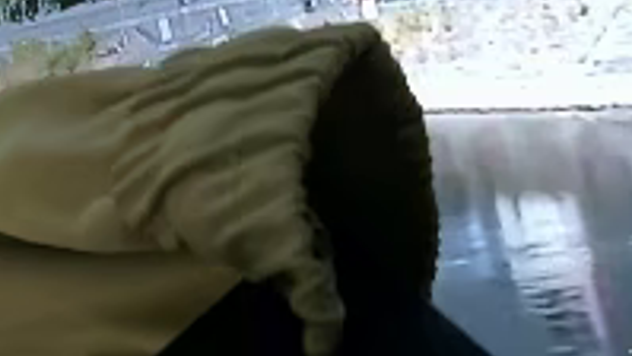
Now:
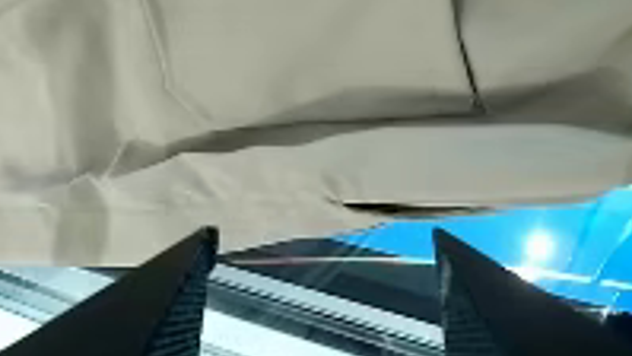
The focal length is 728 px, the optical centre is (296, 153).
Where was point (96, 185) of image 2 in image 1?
out of view
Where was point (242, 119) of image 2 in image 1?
out of view
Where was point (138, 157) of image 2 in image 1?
out of view
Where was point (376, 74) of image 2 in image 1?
out of view
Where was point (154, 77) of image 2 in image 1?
out of view
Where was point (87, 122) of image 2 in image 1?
out of view
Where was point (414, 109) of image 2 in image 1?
out of view
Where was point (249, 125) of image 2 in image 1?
out of view
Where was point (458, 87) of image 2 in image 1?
out of view
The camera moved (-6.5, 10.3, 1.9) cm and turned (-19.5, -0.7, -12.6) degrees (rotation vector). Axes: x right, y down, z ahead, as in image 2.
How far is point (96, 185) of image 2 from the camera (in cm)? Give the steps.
Match in image 1: out of view, so can't triangulate
Depth ~ 37.7 cm
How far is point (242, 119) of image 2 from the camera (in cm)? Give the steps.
Match in image 1: out of view, so can't triangulate
Depth ~ 33.5 cm
